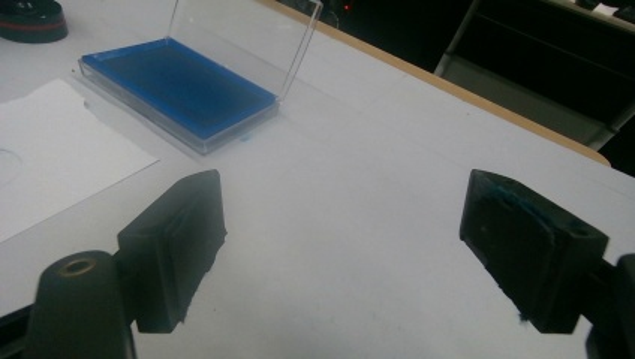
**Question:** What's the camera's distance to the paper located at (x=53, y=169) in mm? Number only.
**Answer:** 190

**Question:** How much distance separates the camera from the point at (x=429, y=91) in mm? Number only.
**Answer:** 404

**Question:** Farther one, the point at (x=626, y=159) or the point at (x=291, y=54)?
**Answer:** point at (x=626, y=159)

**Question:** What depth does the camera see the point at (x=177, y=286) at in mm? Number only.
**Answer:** 68

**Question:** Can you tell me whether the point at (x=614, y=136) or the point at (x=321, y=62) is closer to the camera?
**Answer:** point at (x=321, y=62)

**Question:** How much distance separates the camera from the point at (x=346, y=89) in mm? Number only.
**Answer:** 357

